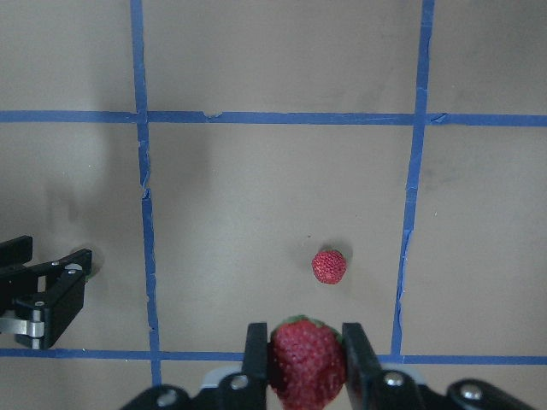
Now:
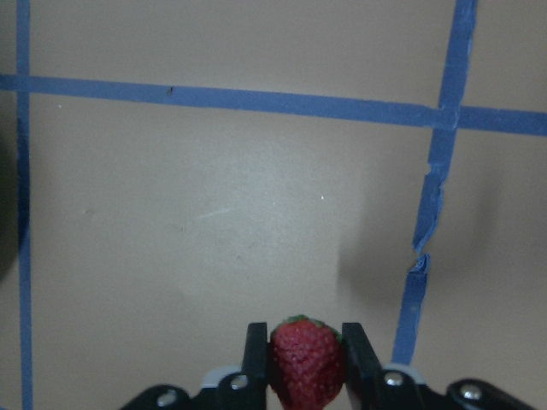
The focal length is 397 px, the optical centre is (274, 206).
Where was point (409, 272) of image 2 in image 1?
[142, 199]
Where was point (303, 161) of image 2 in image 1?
[75, 147]
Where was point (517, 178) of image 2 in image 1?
[180, 144]
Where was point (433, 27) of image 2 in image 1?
[126, 72]
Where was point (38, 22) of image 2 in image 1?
out of view
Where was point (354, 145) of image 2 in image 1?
[100, 136]
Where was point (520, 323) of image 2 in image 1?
[198, 215]
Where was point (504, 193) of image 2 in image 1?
[176, 152]
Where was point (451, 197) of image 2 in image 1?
[153, 157]
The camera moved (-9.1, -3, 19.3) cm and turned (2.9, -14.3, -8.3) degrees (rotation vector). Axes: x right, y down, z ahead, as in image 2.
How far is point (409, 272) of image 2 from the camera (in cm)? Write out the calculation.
In image 1: (142, 199)
Lens distortion: small
Corrected for the turn = (142, 199) rotated by (-2.9, 14.3, 8.3) degrees = (246, 208)
Disparity in x = 246 - 409 = -163 px
Pixels from centre = 246 - 274 = -28 px
Depth = (focal length * move right - pixels from centre * move ahead) / disparity = (397 * (-9.1) - (-28) * 19.3) / (-163) = (-3612.7 - (-540.4)) / (-163) = -3072.3 / (-163) = 18.8 cm
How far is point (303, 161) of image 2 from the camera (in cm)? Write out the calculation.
In image 1: (75, 147)
Lens distortion: small
Corrected for the turn = (75, 147) rotated by (-2.9, 14.3, 8.3) degrees = (196, 153)
Disparity in x = 196 - 303 = -107 px
Pixels from centre = 196 - 274 = -78 px
Depth = (focal length * move right - pixels from centre * move ahead) / disparity = (397 * (-9.1) - (-78) * 19.3) / (-107) = (-3612.7 - (-1505.4)) / (-107) = -2107.3 / (-107) = 19.7 cm
